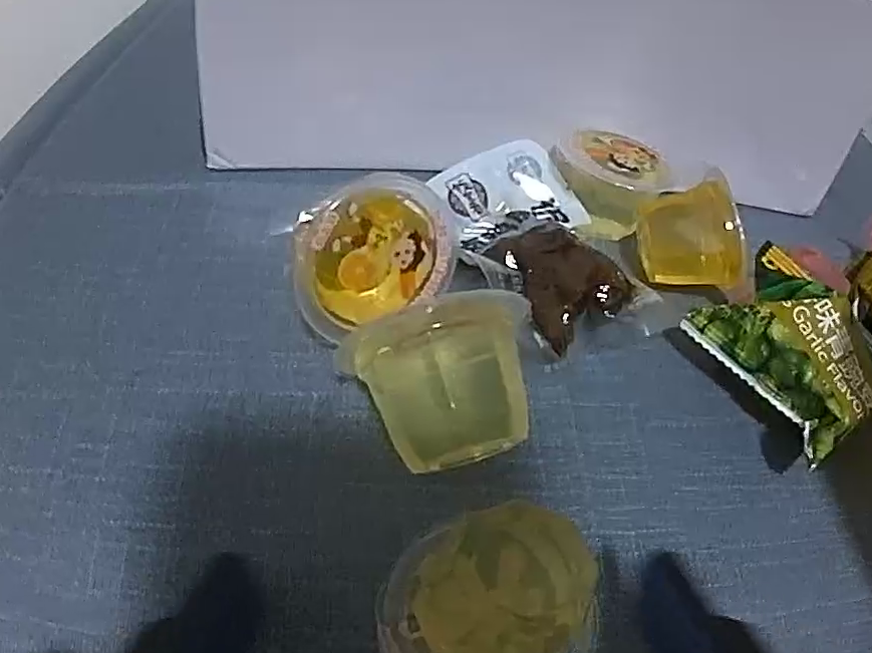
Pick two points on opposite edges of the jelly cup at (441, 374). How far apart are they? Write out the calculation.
Actual size: about 3.9 cm
Edges: (424, 300), (463, 465)
Size in the image = sqrt((463 - 424)^2 + (465 - 300)^2) = 170 px
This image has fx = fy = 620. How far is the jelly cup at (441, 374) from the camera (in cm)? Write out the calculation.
Depth = focal length * actual size / size in the image = 620 * 3.9 / 170 = 14.2 cm
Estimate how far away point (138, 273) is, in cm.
17.2
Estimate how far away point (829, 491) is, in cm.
16.3
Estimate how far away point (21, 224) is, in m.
0.179
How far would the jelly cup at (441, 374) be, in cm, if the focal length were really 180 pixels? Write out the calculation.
Depth = focal length * actual size / size in the image = 180 * 3.9 / 170 = 4.1 cm
